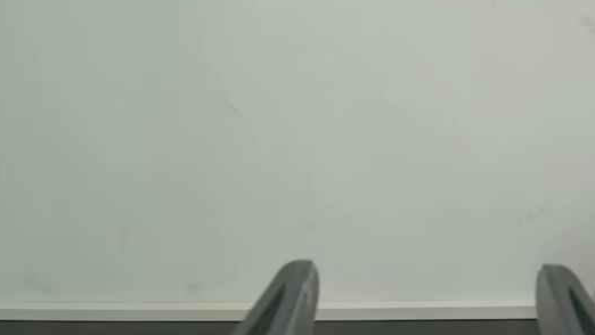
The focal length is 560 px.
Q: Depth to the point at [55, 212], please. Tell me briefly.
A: Estimated at 87.5 cm.
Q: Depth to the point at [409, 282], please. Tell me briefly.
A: Estimated at 75.3 cm.
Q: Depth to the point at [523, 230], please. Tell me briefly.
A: Estimated at 67.1 cm.
